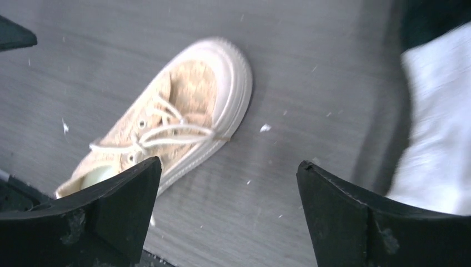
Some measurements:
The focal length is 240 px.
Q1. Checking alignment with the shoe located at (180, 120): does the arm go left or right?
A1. To grasp the shoe located at (180, 120), the jaws have to slide left.

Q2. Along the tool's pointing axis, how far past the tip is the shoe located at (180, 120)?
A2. The forward offset of the shoe located at (180, 120) from the gripper's fingertips along the gripper's axis is 0.079 m.

